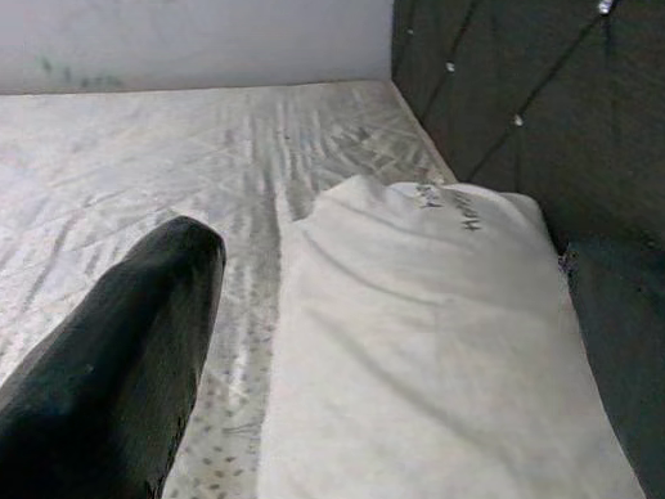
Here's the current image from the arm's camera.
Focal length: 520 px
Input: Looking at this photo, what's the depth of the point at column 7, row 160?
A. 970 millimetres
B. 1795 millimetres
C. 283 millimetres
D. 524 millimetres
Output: A
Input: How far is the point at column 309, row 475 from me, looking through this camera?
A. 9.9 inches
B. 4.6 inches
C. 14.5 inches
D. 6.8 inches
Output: C
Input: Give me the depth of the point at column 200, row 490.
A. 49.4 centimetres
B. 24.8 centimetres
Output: A
